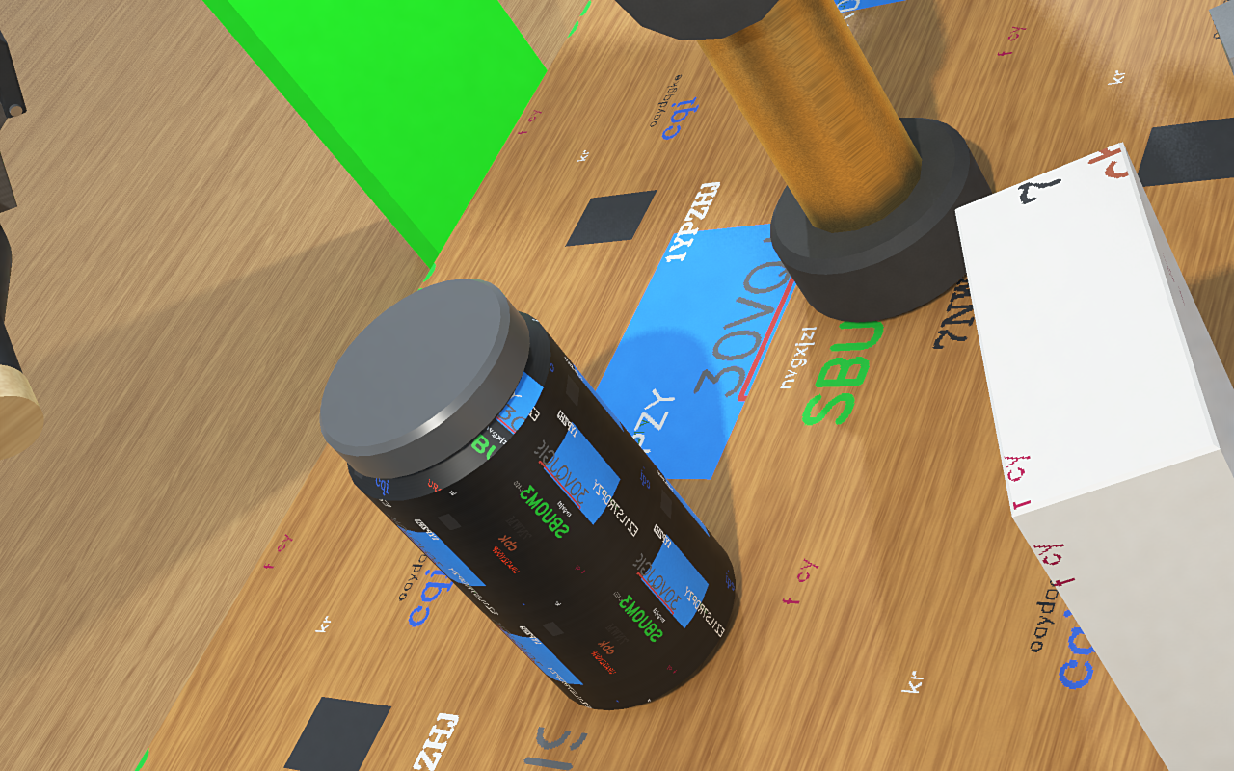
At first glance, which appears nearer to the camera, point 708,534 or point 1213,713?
point 1213,713

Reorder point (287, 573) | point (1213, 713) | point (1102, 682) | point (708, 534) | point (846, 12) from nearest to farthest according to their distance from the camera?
point (1213, 713) → point (1102, 682) → point (708, 534) → point (287, 573) → point (846, 12)

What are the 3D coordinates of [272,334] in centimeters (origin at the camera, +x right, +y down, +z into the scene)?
(-47.6, -7.0, 229.6)

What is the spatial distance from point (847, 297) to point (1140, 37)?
16.5cm

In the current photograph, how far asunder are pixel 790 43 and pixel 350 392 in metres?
0.190

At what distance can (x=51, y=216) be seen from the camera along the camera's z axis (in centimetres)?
301.0

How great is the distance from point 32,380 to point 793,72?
7.413 ft

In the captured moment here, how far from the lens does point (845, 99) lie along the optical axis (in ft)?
1.900

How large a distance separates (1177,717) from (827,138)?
290mm

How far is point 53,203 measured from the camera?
304.5 cm

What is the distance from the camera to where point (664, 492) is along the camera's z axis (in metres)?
0.541

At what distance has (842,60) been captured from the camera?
1.885 ft

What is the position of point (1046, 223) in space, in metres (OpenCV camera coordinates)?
(0.090, -0.034, 0.347)

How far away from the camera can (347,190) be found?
2464mm

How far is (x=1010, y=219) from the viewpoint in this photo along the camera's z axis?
35.4 cm

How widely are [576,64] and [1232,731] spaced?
610 millimetres

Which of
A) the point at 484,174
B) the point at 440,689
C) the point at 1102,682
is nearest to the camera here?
the point at 1102,682

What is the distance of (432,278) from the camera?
0.819 meters

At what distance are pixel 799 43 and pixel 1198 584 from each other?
11.63 inches

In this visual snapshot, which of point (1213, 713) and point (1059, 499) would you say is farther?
point (1213, 713)

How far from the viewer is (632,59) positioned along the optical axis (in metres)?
0.858

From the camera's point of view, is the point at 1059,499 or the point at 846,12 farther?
the point at 846,12

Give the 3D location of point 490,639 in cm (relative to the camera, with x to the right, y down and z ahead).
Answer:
(-4.8, 9.6, 62.5)
